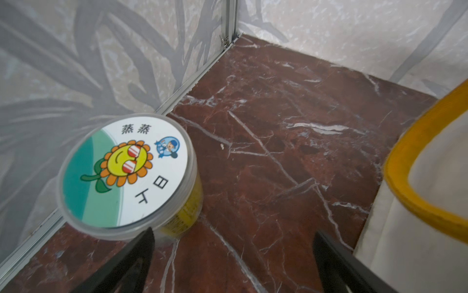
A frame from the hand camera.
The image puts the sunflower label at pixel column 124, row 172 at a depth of 104 mm.
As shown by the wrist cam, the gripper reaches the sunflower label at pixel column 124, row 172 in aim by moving up.
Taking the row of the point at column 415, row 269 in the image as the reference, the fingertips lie above it.
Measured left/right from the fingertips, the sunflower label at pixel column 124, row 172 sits 69 mm to the left.
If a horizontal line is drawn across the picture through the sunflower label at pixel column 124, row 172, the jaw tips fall below it.
